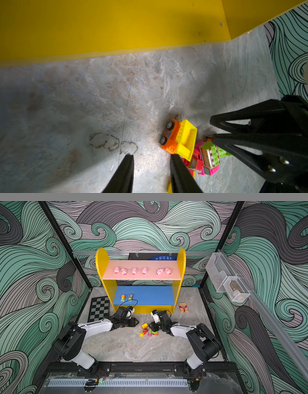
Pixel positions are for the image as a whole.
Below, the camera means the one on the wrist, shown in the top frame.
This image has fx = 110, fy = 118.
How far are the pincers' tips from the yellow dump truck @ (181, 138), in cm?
5.4 cm.
